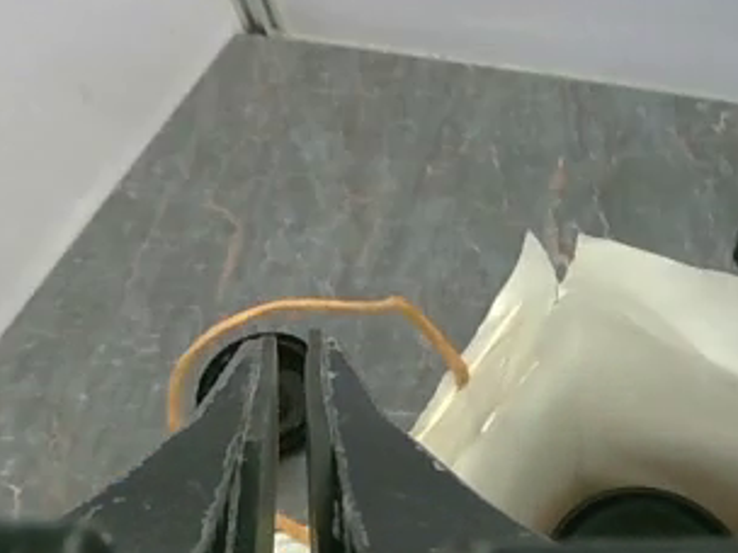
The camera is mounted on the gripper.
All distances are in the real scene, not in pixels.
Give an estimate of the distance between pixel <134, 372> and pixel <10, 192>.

7.3in

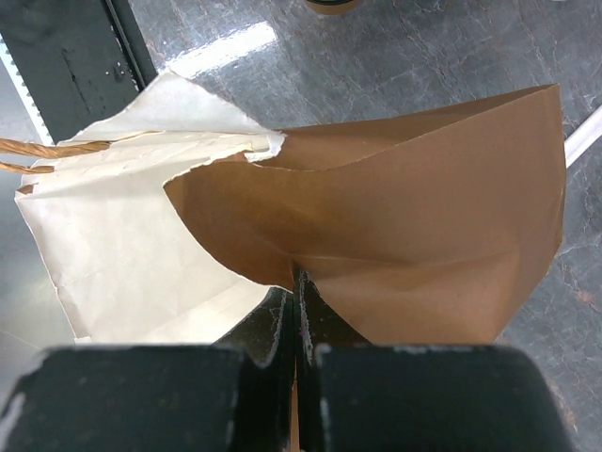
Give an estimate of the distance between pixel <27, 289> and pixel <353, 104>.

17.9in

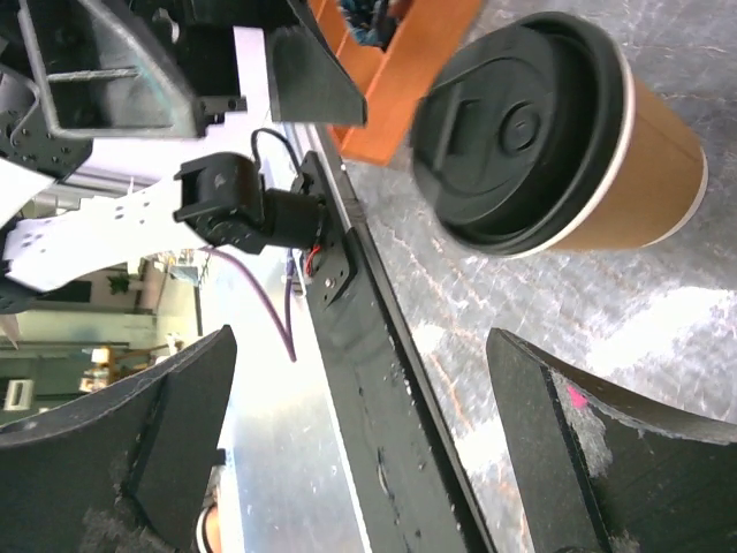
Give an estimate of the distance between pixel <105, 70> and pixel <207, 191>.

9.8in

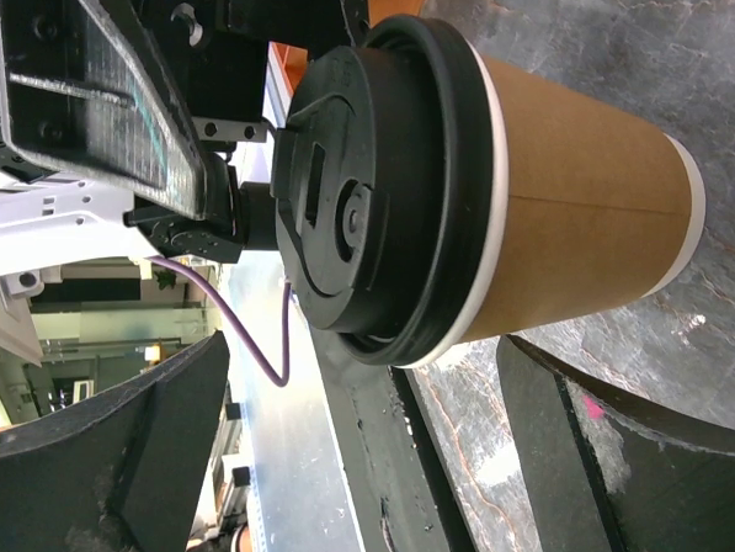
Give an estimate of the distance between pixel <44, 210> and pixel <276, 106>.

10.9in

